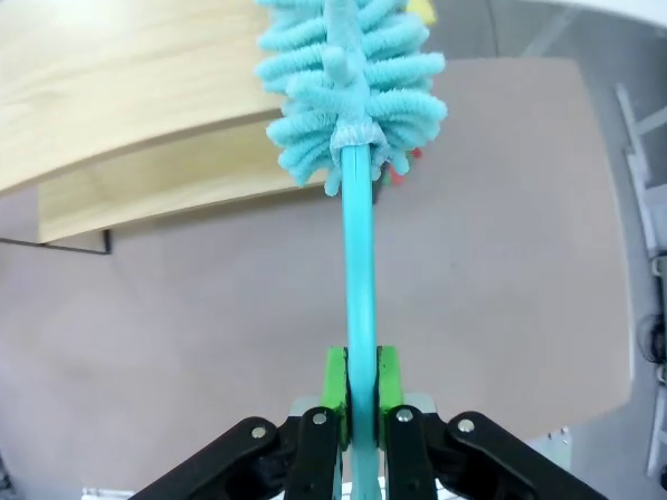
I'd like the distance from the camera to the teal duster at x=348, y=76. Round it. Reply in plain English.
Measured from the camera, the teal duster at x=348, y=76 is 13 cm away.
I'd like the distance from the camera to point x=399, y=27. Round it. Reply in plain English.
Measured from the camera, point x=399, y=27 is 13 cm away.
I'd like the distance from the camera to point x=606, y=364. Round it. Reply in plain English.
Measured from the camera, point x=606, y=364 is 52 cm away.
